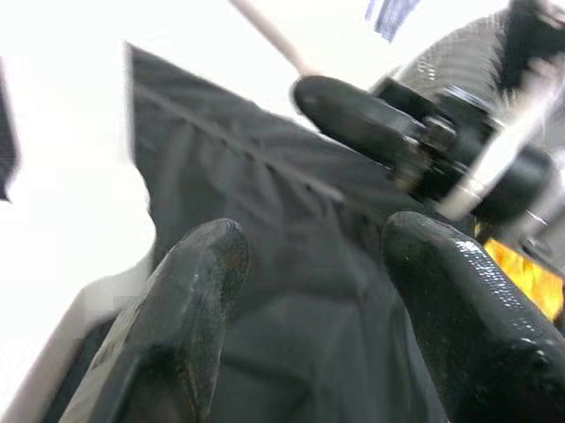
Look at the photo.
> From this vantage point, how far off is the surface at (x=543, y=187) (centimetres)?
approximately 16.2 centimetres
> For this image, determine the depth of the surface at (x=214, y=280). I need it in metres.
approximately 0.072 metres
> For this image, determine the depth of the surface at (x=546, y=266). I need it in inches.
approximately 7.0 inches
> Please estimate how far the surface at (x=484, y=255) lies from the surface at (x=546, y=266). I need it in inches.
approximately 5.7 inches
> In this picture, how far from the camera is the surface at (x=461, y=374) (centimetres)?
approximately 6.4 centimetres
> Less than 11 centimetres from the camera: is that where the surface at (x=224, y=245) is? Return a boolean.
true
